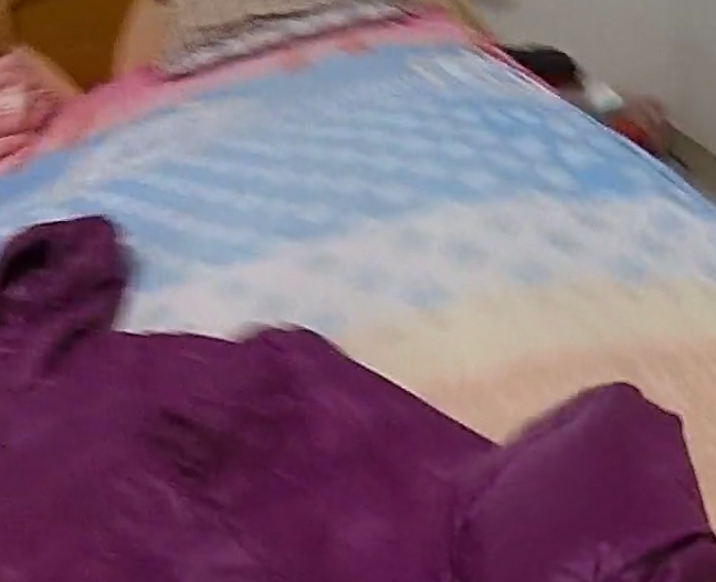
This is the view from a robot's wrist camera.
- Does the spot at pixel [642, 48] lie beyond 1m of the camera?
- yep
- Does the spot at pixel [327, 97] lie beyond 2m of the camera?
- nope
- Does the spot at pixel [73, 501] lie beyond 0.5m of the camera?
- nope
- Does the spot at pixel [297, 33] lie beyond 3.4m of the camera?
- nope
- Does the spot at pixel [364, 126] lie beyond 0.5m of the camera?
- yep
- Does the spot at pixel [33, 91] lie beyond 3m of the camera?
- nope
